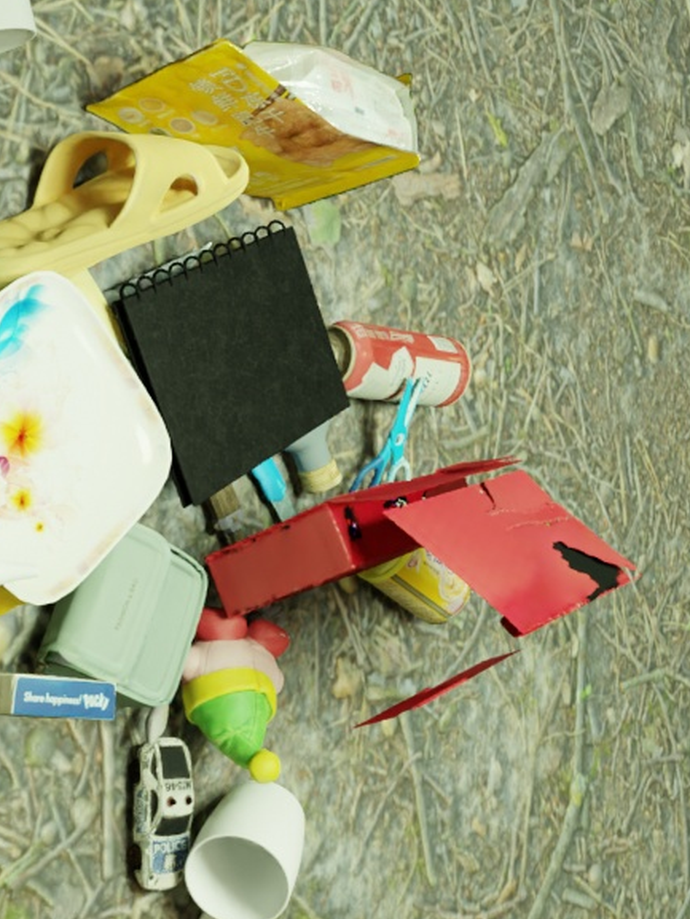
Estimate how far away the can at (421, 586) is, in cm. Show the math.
Edges: (357, 575), (471, 594)
Real span ≈ 10.3 cm
Span in pixels = √((471 - 357)² + (594 - 575)²) = 116 px
Focal length ≈ 1460 px
Distance from the camera = focal length · real span / span in pixels = 1460 · 10.3 / 116 = 129.6 cm
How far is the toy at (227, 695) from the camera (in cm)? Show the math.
Edges: (260, 618), (251, 778)
Real span ≈ 12.3 cm
Span in pixels = √((260 - 251)² + (778 - 618)²) = 160 px
Distance from the camera = focal length · real span / span in pixels = 1460 · 12.3 / 160 = 112.2 cm
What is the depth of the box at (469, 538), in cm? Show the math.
Edges: (209, 553), (627, 584)
Real span ≈ 31.6 cm
Span in pixels = √((627 - 209)² + (584 - 553)²) = 419 px
Distance from the camera = focal length · real span / span in pixels = 1460 · 31.6 / 419 = 110.1 cm
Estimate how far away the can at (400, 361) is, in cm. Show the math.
Edges: (336, 354), (471, 375)
Real span ≈ 12.3 cm
Span in pixels = √((471 - 336)² + (375 - 354)²) = 137 px
Distance from the camera = focal length · real span / span in pixels = 1460 · 12.3 / 137 = 131.1 cm
